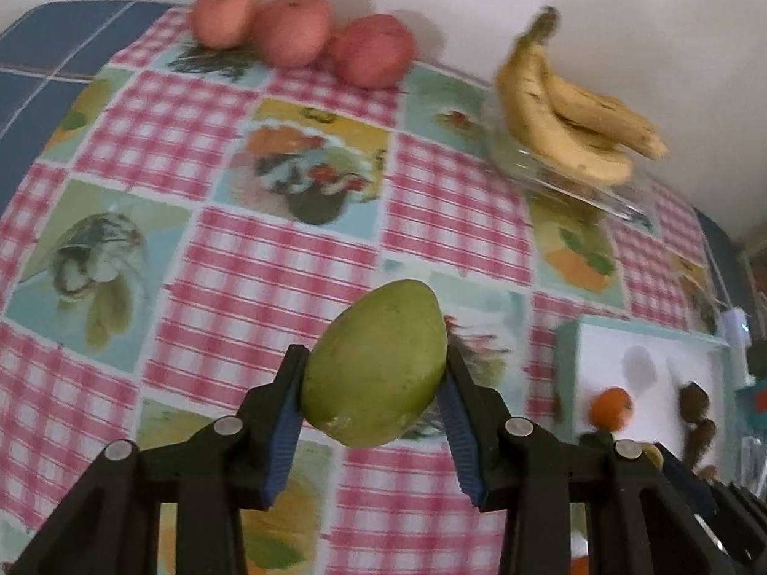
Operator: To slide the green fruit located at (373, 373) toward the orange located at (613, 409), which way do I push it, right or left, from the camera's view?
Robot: Right
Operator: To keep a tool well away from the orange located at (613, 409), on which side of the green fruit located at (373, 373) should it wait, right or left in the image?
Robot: Left
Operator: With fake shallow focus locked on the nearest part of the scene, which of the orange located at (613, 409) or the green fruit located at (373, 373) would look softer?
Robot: The orange
